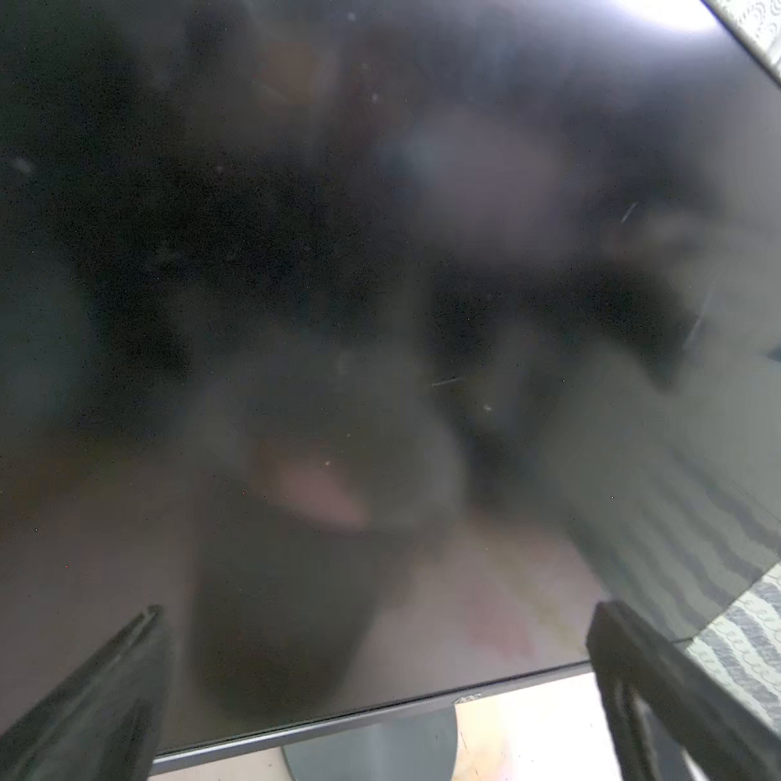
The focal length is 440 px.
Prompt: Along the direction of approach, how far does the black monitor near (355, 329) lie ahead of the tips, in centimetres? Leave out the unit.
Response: 5.8

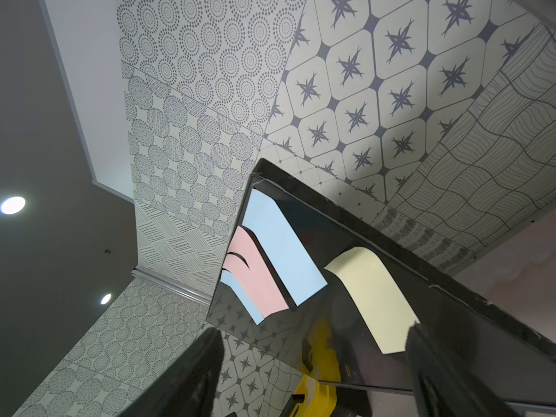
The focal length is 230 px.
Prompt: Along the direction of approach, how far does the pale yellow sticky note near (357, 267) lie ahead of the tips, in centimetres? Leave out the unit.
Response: 7.4

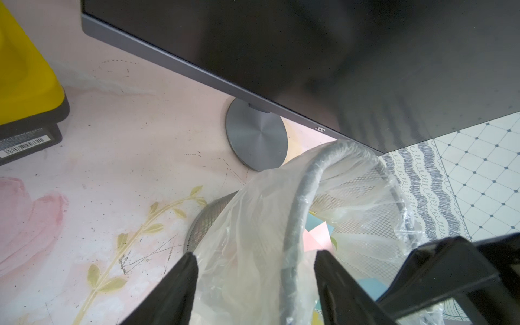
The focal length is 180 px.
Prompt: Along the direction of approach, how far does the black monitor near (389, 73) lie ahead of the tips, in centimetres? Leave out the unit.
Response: 16.8

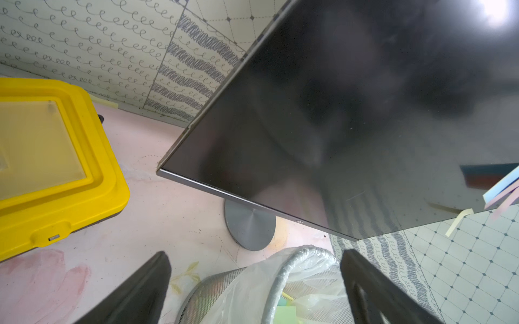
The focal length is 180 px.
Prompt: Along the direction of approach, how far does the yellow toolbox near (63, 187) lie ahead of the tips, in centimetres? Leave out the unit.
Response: 9.1

